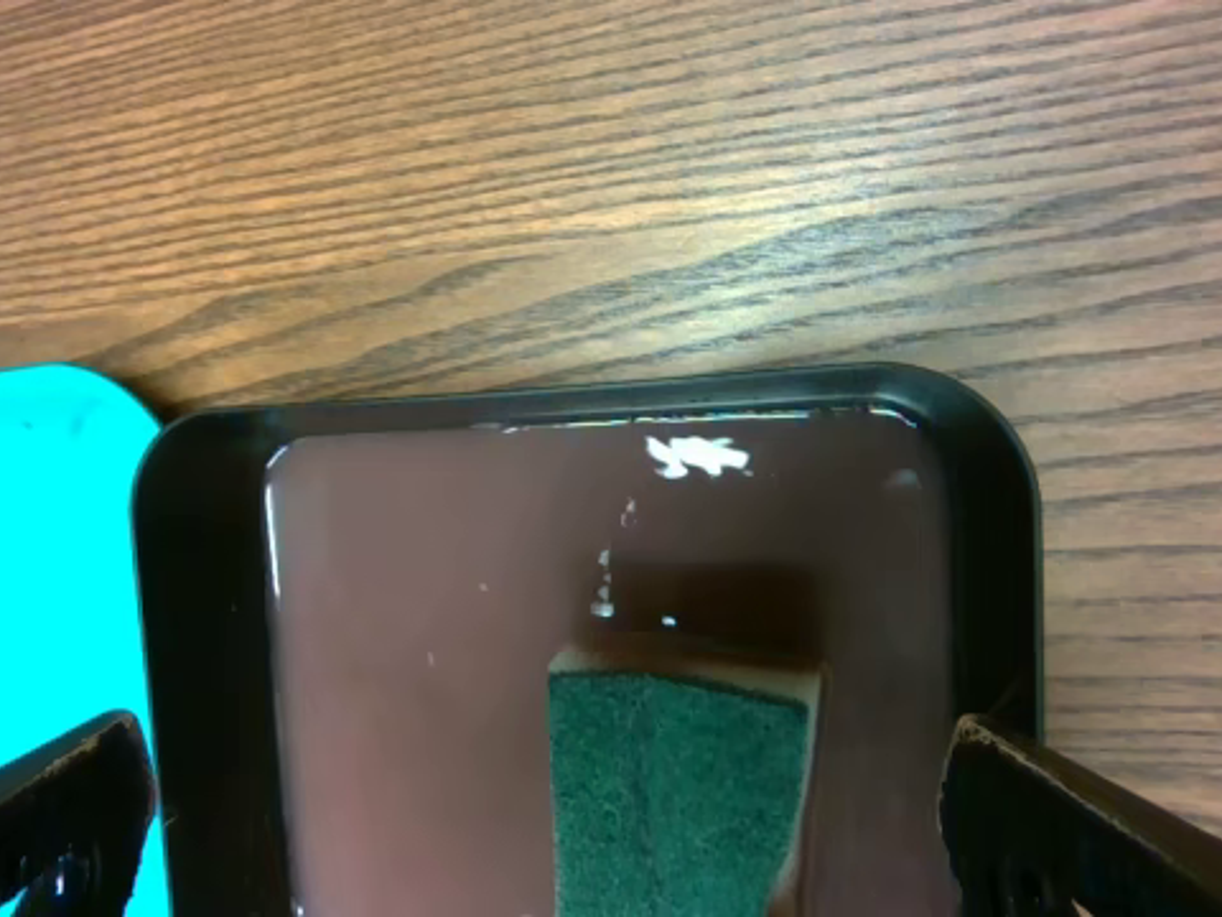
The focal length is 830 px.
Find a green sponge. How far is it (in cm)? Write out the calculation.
Position in the image: (678, 747)
Edge pixels: (553, 787), (802, 799)
Span in pixels = sqrt((802 - 553)^2 + (799 - 787)^2) = 249 px
Actual span: about 5.1 cm
Depth = focal length * actual span / span in pixels = 830 * 5.1 / 249 = 17.0 cm
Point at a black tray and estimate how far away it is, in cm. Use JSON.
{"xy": [197, 508], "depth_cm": 20.3}
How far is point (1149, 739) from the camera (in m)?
0.169
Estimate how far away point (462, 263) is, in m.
0.207
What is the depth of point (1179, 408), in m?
0.163
